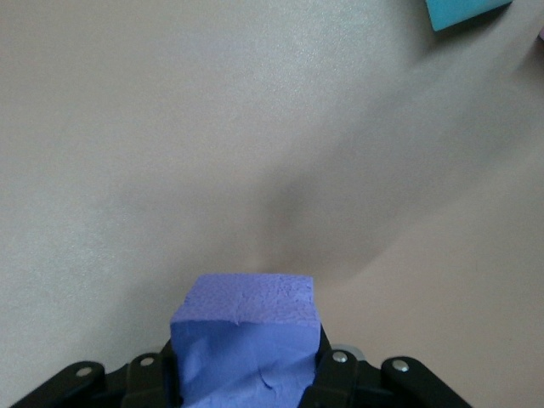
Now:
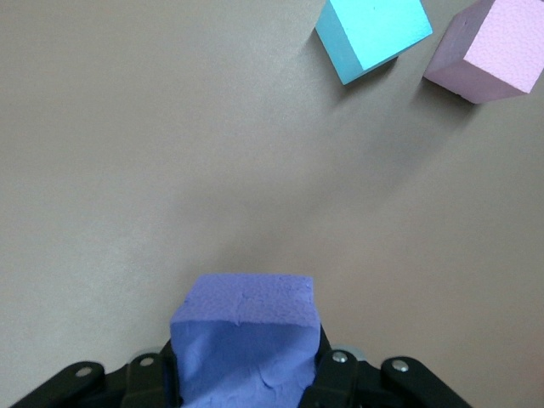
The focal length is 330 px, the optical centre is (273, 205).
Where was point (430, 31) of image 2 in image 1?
out of view
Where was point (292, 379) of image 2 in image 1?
moved
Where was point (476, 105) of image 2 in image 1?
out of view
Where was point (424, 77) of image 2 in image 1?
[539, 37]
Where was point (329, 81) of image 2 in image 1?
[416, 23]
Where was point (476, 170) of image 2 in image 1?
out of view
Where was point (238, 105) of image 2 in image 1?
[285, 39]
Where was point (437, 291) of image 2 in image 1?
[505, 324]
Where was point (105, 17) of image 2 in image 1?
out of view
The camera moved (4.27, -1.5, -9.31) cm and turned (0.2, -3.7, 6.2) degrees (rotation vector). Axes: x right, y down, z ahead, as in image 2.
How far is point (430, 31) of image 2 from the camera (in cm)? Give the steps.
In image 1: out of view, so can't triangulate
Estimated depth ≈ 24.6 cm
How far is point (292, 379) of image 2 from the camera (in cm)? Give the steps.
In image 1: it moved, so can't triangulate
Estimated depth ≈ 11.5 cm
